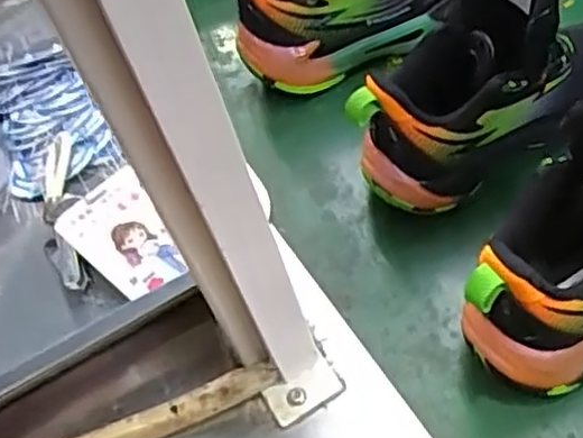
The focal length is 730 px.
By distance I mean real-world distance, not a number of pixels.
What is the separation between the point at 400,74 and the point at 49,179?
264mm

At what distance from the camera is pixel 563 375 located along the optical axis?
39.8cm

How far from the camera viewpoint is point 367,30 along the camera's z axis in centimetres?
58.4

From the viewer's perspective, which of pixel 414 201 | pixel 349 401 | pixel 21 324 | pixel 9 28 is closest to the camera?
pixel 349 401

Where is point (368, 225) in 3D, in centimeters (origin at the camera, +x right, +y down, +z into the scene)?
(5.6, 0.4, 52.0)

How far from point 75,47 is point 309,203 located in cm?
30.5

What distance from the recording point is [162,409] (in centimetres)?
42.1

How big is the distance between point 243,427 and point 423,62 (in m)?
0.257

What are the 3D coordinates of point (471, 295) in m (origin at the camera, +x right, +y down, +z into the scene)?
(0.088, 0.037, 0.349)

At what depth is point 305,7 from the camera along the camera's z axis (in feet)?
1.815

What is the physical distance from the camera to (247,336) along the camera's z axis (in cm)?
40.6

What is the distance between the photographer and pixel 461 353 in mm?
448

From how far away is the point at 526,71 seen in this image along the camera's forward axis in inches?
17.20

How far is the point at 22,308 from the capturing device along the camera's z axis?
56.9 cm

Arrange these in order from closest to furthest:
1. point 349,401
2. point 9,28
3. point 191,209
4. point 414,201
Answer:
point 191,209, point 349,401, point 414,201, point 9,28

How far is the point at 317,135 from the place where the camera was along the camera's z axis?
1.912ft

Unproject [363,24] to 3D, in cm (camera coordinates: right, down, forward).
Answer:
(5.9, -15.8, 58.0)

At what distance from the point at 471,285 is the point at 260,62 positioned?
1.001 ft

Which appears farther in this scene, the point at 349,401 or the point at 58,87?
the point at 58,87

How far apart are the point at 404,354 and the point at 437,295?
0.153 feet

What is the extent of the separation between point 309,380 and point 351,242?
122mm

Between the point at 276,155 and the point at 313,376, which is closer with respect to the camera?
the point at 313,376

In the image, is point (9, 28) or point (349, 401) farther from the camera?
point (9, 28)
